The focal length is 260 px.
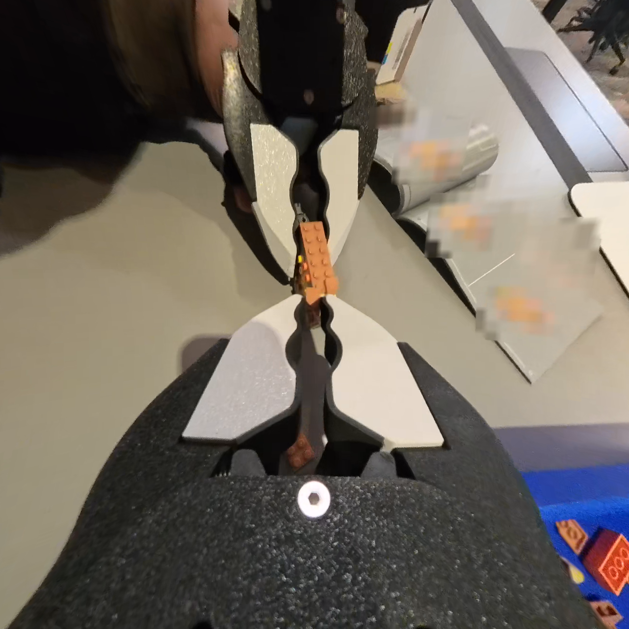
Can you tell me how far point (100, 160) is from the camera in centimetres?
22.4

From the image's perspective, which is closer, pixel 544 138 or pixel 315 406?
pixel 315 406

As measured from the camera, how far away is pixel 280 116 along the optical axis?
159mm

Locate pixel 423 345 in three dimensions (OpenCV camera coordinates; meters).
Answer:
(0.090, 0.026, 0.218)

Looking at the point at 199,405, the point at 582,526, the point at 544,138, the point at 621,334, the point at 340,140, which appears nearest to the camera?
the point at 199,405

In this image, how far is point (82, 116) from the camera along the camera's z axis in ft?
0.638

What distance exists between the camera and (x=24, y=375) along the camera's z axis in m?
0.163

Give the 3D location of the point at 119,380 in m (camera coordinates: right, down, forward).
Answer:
(-0.127, 0.043, 0.172)

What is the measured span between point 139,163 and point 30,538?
0.266 metres

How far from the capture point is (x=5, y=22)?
14.6 cm

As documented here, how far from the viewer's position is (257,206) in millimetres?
163

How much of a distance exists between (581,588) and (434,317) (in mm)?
201

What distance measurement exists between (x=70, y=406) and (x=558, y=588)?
22.4 centimetres

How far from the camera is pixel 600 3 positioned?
2460 millimetres

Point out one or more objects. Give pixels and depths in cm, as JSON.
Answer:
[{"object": "blue plastic tray", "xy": [578, 497], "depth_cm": 14.7}]

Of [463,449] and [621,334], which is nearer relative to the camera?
[463,449]

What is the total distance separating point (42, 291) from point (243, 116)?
179mm

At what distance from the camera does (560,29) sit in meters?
2.440
